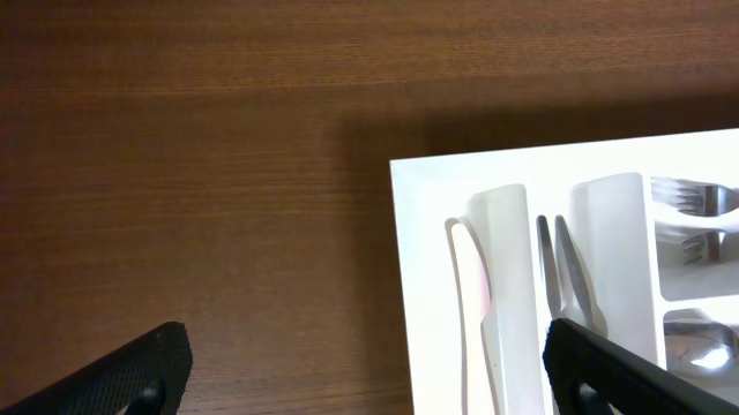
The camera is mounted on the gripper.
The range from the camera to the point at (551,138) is 30.4 centimeters.
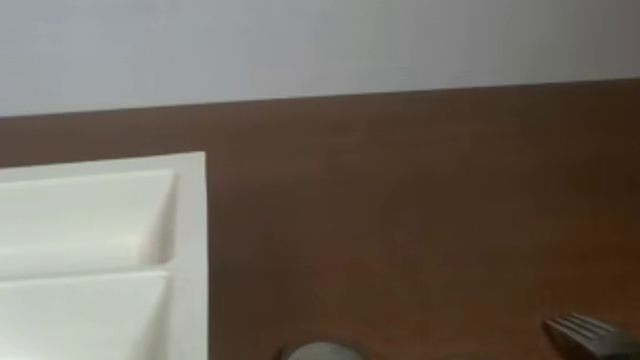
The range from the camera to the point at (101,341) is 32.1 centimeters.
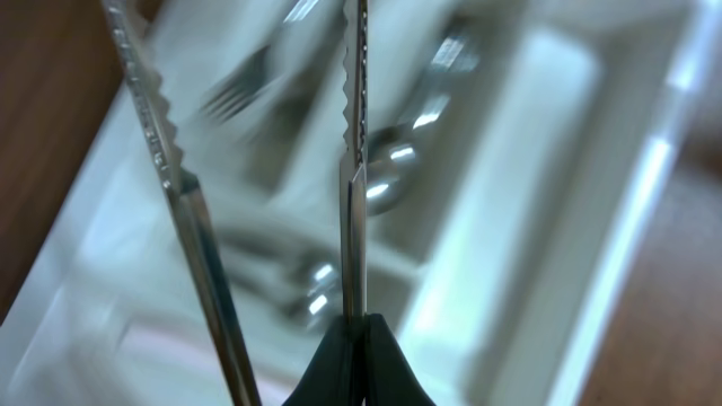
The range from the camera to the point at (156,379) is 26.1 centimeters.
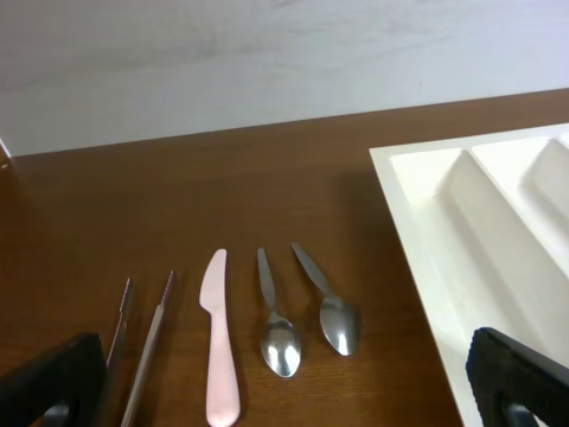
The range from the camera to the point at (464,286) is 29.9 centimeters.
